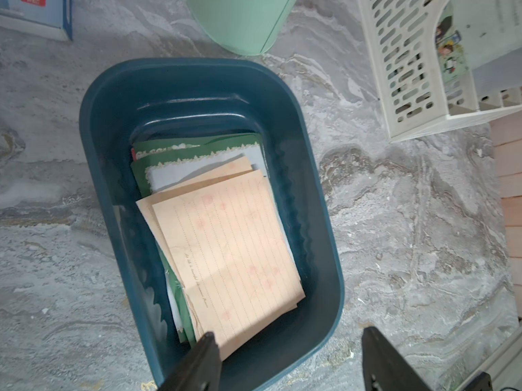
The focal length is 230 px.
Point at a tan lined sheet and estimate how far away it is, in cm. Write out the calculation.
Position in the image: (218, 222)
Opposite edges: (206, 186), (259, 331)
Span in the image = sqrt((259 - 206)^2 + (331 - 186)^2) = 154 px
Physical span: about 14.6 cm
Depth = focal length * physical span / span in the image = 230 * 14.6 / 154 = 21.8 cm
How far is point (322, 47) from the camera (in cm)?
30.8
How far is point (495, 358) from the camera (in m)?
0.46
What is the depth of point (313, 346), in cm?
20.7
